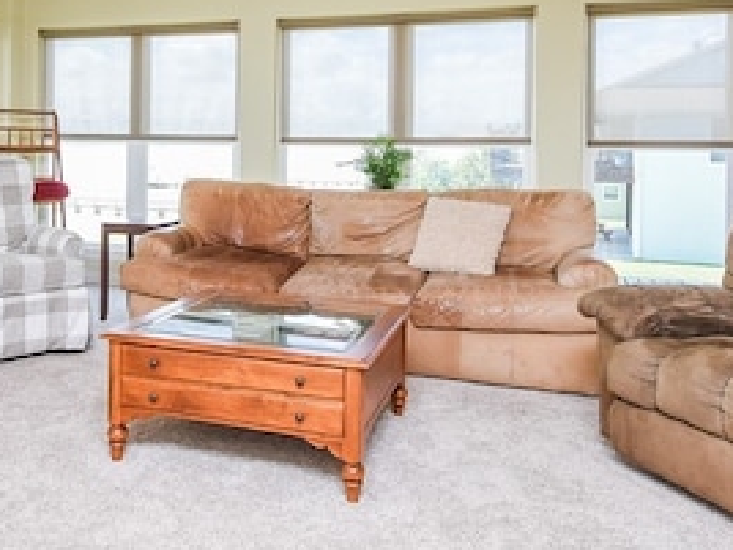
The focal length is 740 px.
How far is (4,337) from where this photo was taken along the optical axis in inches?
140

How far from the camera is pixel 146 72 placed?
5410 millimetres

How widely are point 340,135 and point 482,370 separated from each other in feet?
7.25

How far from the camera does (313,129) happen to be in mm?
5323

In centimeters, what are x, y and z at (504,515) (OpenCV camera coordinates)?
(39, 70, 251)

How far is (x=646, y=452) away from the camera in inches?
109

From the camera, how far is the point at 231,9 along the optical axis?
5.12m

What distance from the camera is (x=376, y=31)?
513 cm

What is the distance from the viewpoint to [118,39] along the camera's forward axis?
17.7 ft

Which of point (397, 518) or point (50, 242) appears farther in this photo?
point (50, 242)

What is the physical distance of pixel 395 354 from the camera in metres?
3.04

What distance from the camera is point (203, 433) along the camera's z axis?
292cm

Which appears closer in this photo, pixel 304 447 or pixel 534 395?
pixel 304 447

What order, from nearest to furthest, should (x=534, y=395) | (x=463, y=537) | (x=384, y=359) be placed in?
1. (x=463, y=537)
2. (x=384, y=359)
3. (x=534, y=395)

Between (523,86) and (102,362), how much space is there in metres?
3.18

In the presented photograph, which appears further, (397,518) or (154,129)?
(154,129)

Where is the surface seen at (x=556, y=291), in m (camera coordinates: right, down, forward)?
(0.85, 0.04, 3.74)

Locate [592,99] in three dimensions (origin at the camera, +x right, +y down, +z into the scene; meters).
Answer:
(1.40, -1.15, 4.92)

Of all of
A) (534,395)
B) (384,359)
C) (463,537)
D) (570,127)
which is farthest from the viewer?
(570,127)

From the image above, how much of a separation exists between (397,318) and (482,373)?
2.94ft

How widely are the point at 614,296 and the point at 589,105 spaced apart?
7.58ft

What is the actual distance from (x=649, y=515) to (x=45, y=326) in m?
2.77

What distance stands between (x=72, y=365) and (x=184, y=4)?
2.89m
